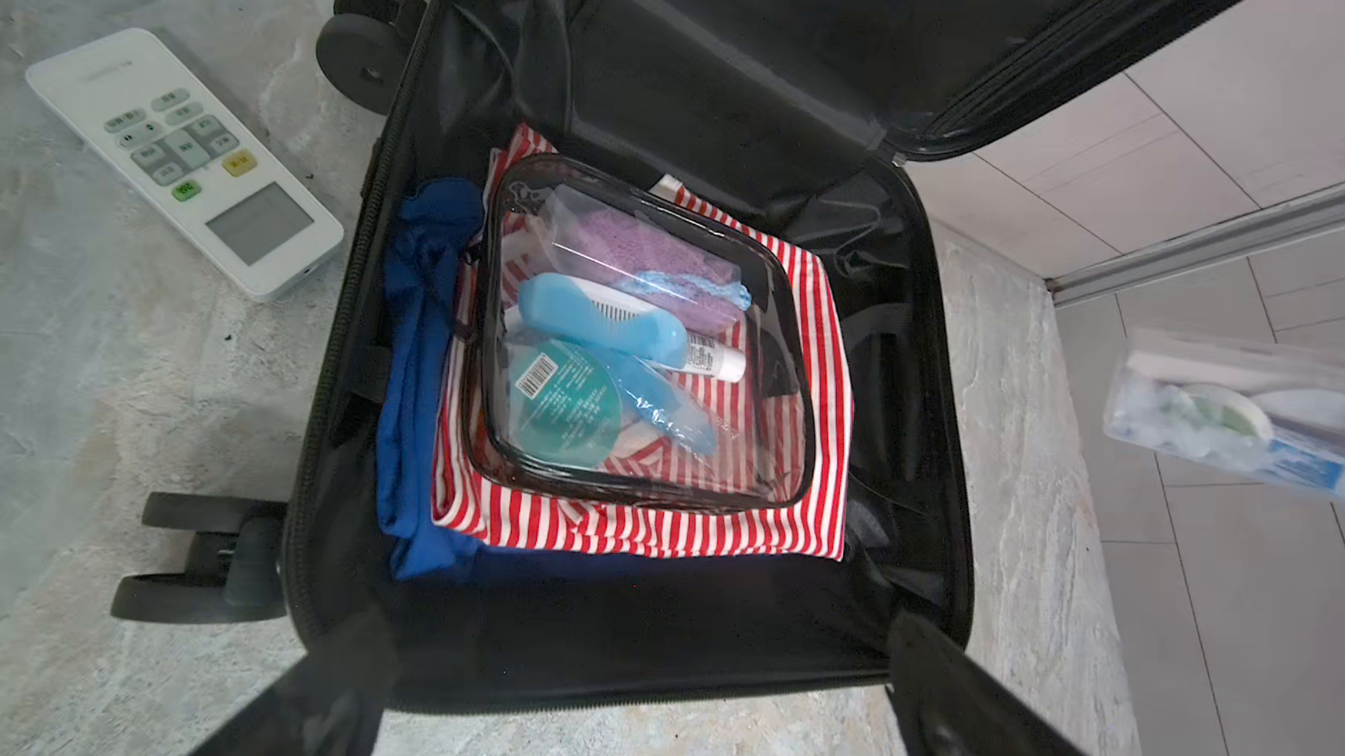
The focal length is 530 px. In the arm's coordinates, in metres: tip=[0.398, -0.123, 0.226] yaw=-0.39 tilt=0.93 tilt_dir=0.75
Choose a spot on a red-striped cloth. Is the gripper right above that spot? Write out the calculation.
Red-striped cloth: pixel (485, 509)
Going straight down, the gripper lands at: (459, 576)
Error right in the picture ≈ 0.005 m
Error up in the picture ≈ 0.024 m
Picture right, in the arm's axes = (cos(yaw), sin(yaw)) = (cos(-0.39), sin(-0.39)) = (0.925, -0.380)
Picture up, in the arm's axes = (-sin(yaw), cos(yaw)) = (0.380, 0.925)
Move = error right × picture right + error up × picture up = 0.005 × (0.925, -0.380) + 0.024 × (0.380, 0.925) = (0.014, 0.020) m
New position = tip + move = (0.398, -0.123) + (0.014, 0.020) = (0.412, -0.103) m
Length of the move = √(0.014² + 0.020²) = 0.024 m
Lined up (within 0.02 m)? 0.024 ≥ 0.02, so no
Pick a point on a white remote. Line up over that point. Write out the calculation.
White remote: pixel (120, 88)
Going straight down, the gripper lands at: (459, 576)
Error right in the picture ≈ -0.164 m
Error up in the picture ≈ 0.195 m
Picture right, in the arm's axes = (cos(yaw), sin(yaw)) = (cos(-0.39), sin(-0.39)) = (0.925, -0.380)
Picture up, in the arm's axes = (-sin(yaw), cos(yaw)) = (0.380, 0.925)
Move = error right × picture right + error up × picture up = -0.164 × (0.925, -0.380) + 0.195 × (0.380, 0.925) = (-0.078, 0.243) m
New position = tip + move = (0.398, -0.123) + (-0.078, 0.243) = (0.320, 0.120) m
Length of the move = √((-0.078)² + 0.243²) = 0.255 m
Already lined up (within 0.02 m)? 0.255 ≥ 0.02, so no
